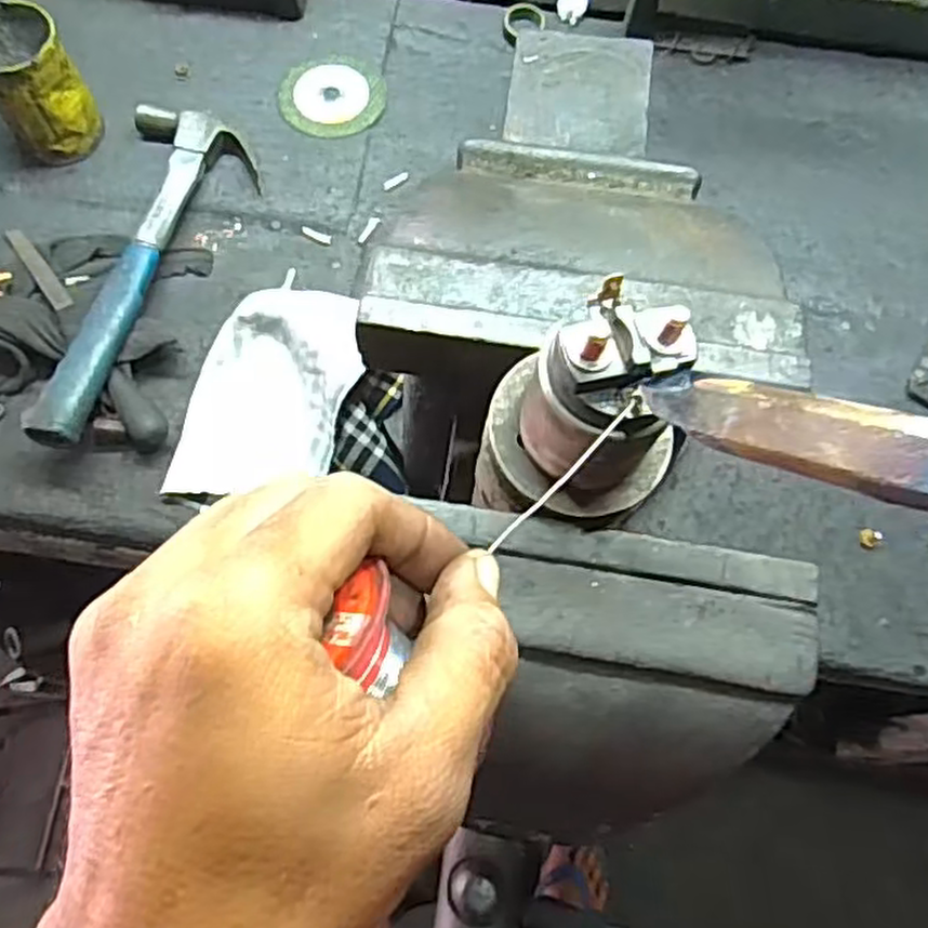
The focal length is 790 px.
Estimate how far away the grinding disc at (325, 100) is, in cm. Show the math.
Edges: (278, 100), (385, 100)
True size ≈ 10.0 cm
Size in the image = 385 - 278 = 107 px
Distance = focal length × true size / size in the image = 790 × 10.0 / 107 = 73.8 cm
